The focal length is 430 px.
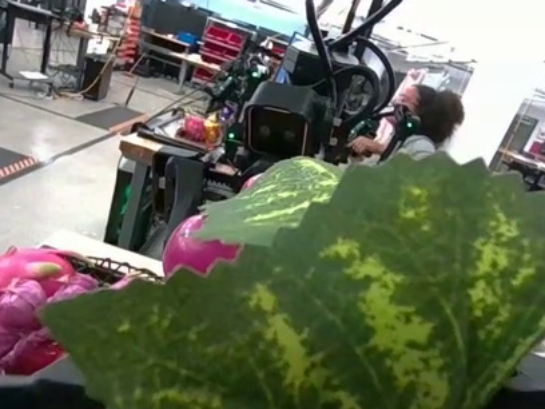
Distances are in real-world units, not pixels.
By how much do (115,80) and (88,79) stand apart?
0.361m

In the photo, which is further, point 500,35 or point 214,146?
point 500,35

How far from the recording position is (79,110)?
5040 mm

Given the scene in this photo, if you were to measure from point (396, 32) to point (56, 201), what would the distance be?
12.989ft

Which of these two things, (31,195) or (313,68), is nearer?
(313,68)

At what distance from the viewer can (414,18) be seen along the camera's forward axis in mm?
4843

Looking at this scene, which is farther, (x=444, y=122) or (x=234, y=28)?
(x=234, y=28)

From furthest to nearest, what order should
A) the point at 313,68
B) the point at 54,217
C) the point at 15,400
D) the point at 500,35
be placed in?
the point at 500,35 > the point at 54,217 > the point at 313,68 > the point at 15,400

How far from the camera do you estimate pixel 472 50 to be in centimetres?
477.2

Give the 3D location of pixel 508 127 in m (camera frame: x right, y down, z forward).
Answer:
(2.532, -0.826, 4.811)

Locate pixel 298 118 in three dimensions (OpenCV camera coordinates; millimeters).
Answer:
(18, -64, 324)

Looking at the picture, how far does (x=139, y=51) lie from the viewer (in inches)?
210.50

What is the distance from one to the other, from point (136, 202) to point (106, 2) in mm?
4232

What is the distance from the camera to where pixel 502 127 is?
481.1 centimetres

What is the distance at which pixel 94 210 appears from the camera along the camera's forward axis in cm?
290.2

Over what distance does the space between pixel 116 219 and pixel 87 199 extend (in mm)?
883

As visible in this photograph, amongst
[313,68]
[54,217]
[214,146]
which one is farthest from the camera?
[54,217]

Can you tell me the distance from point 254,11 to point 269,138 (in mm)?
5262

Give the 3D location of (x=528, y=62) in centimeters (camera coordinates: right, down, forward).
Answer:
(263.6, -147.0, 464.0)

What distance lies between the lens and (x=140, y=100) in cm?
565.2

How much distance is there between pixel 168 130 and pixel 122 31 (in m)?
3.855

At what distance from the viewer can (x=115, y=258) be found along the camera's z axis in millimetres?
822

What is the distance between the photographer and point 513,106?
474.6 cm
